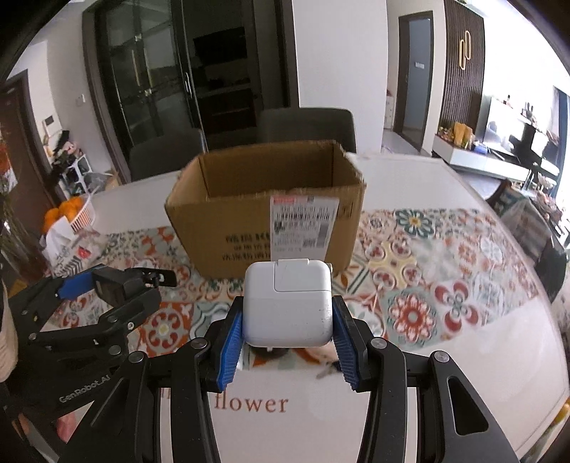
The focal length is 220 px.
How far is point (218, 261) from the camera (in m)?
0.299
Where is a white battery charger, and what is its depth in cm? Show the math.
Location: (288, 302)
Edge pixels: (243, 303), (331, 303)
Size in the image = 331 - 243 = 88 px
True size ≈ 4.2 cm
Distance = focal length × true size / size in the image = 220 × 4.2 / 88 = 10.5 cm
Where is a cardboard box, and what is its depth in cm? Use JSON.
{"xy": [216, 206], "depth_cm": 22.8}
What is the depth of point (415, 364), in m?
0.064
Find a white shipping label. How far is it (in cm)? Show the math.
Location: (301, 224)
Edge pixels: (270, 228), (332, 228)
Size in the image = 332 - 270 = 62 px
True size ≈ 7.3 cm
Distance = focal length × true size / size in the image = 220 × 7.3 / 62 = 25.9 cm
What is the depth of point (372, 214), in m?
0.426
